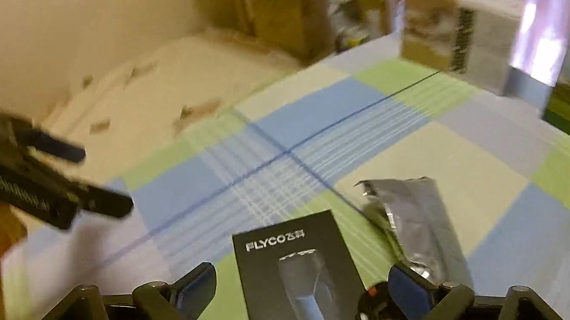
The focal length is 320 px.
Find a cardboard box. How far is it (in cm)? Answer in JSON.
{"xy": [461, 29], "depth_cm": 37.7}
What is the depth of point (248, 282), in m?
0.202
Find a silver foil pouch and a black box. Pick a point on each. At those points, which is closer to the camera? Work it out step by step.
Silver foil pouch: pixel (409, 209), depth ≈ 22.4 cm
Black box: pixel (302, 286), depth ≈ 19.7 cm
Comparison: 19.7 < 22.4
Closer to the camera: black box
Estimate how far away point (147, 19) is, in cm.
124.0
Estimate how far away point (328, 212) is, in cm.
23.6
